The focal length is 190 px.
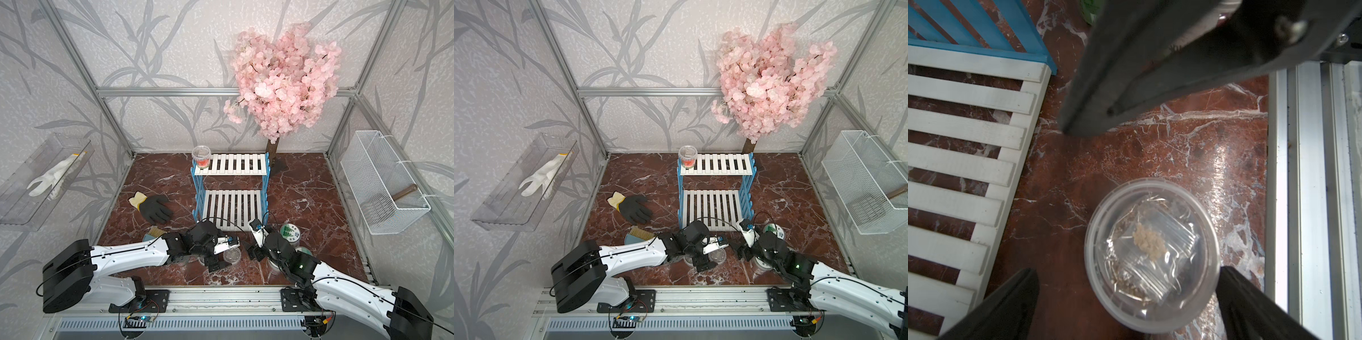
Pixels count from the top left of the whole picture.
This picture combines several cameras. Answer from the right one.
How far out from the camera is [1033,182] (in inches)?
6.72

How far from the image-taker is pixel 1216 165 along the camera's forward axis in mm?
171

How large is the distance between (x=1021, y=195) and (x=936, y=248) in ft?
0.225

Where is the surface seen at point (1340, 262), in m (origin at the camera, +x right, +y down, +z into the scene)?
(0.155, 0.066, 0.153)

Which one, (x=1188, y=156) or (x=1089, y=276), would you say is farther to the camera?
(x=1188, y=156)

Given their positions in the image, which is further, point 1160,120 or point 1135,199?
point 1160,120

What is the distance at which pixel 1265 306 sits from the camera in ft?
0.227

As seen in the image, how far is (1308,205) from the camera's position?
163 mm

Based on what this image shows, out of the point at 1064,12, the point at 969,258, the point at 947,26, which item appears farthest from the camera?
the point at 1064,12

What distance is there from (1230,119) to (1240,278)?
0.452 feet

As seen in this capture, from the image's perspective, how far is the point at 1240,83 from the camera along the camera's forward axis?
18.8 centimetres

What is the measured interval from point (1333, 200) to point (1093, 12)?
269 millimetres

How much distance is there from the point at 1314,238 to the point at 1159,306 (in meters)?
0.144

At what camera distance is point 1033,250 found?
0.158 m

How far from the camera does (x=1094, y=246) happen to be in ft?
0.318

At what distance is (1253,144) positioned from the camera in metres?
0.175

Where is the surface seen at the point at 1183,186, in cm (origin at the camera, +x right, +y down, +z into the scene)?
(4.2, 1.3, 16.8)

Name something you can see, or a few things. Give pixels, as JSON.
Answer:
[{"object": "clear lidded seed container", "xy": [1152, 256]}]
